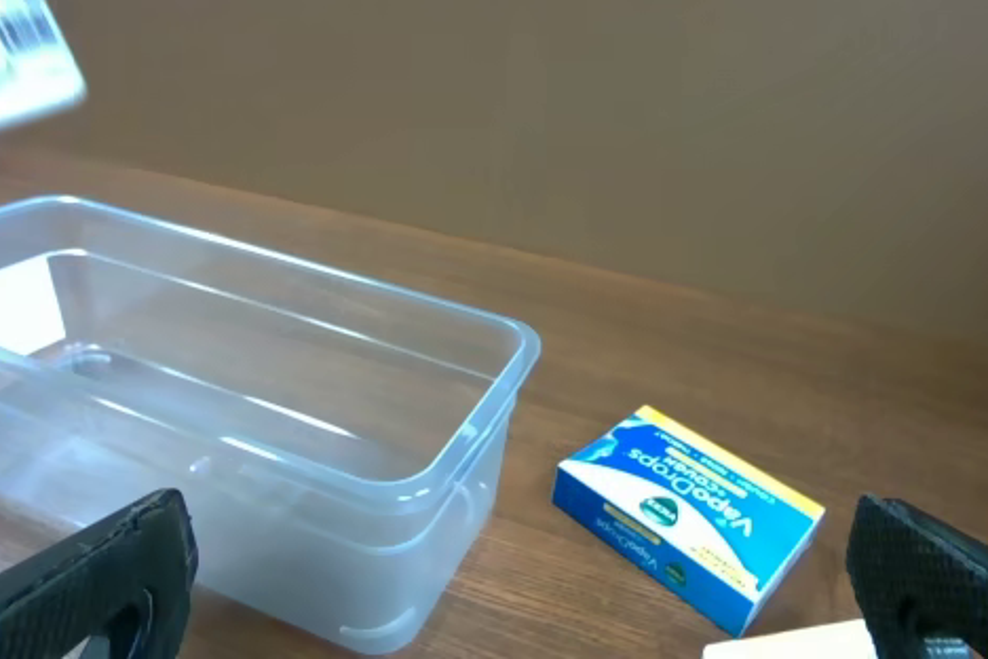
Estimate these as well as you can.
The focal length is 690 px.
To move the container at (127, 355) closer to the middle of the picture, which way would it have to go, right or left? -> right
Which side, left or right, should the arm veer to deliberately nudge the container at (127, 355)? -> left
